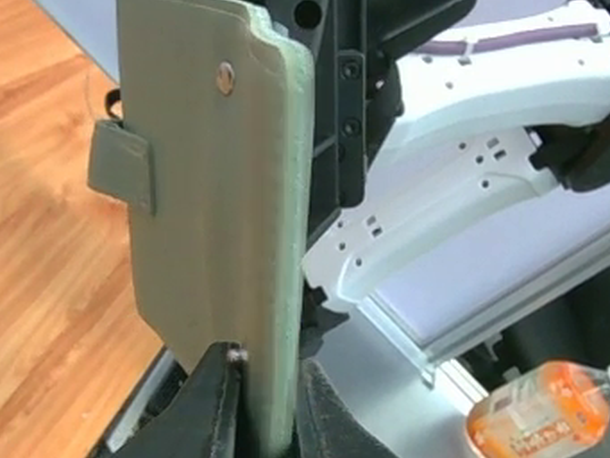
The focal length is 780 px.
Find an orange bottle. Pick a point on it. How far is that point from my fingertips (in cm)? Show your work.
Where the fingertips would meet: pixel (271, 362), depth ≈ 14.9 cm
Orange bottle: pixel (537, 423), depth ≈ 88.8 cm
Forward = object depth - fingertip depth = 88.8 - 14.9 = 73.9 cm
Right of the fingertips ≈ 30.3 cm
Down from the fingertips ≈ 16.3 cm
Distance = √(forward² + right² + down²) = √(73.9² + 30.3² + 16.3²) = 81.5 cm
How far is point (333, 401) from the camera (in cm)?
11.1
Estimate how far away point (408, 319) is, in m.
0.978
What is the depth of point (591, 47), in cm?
45.2
